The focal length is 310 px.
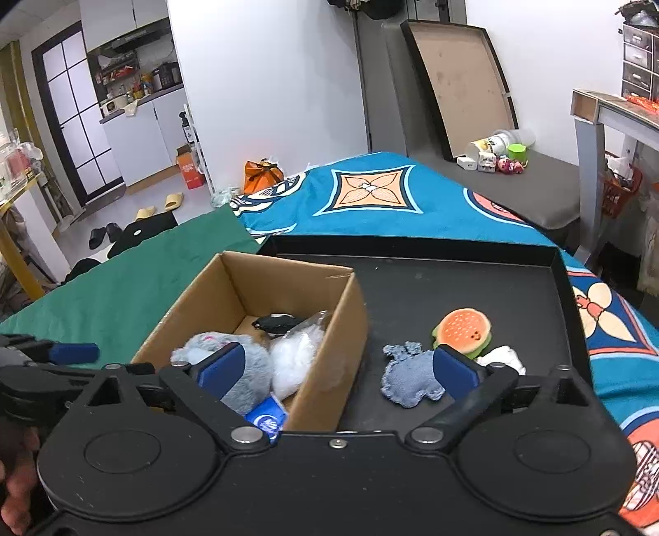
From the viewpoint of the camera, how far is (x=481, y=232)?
43.4 centimetres

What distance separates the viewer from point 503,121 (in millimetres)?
792

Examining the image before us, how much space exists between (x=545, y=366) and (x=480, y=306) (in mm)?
107

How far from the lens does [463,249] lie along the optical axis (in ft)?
1.234

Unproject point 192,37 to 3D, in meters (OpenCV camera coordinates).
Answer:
(-0.690, -1.105, 1.010)

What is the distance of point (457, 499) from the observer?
3.8cm

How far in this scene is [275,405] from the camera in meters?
0.241

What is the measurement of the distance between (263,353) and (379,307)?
0.153m

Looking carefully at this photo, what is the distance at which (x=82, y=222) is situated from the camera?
2.143 m

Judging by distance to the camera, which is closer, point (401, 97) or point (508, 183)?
point (508, 183)

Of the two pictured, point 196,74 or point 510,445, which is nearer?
point 510,445

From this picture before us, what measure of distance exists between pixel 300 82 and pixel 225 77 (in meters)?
0.392

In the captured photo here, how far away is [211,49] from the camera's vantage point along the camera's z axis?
1091 mm

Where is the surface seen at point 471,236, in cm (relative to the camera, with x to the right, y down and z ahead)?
(20.1, -5.3, 43.1)

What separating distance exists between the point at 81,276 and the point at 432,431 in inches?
30.94

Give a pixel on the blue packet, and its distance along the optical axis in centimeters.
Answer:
[266,417], 23.3 centimeters

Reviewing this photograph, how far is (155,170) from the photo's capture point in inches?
90.06

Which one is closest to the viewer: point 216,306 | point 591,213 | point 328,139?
point 216,306
